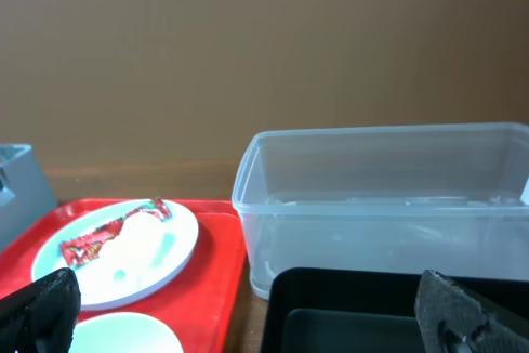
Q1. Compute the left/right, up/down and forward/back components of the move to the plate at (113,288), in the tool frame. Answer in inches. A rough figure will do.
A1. 5 in to the left, 8 in down, 8 in forward

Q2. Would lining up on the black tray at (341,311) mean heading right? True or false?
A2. true

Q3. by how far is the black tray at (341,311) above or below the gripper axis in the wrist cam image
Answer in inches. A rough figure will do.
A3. 7 in down

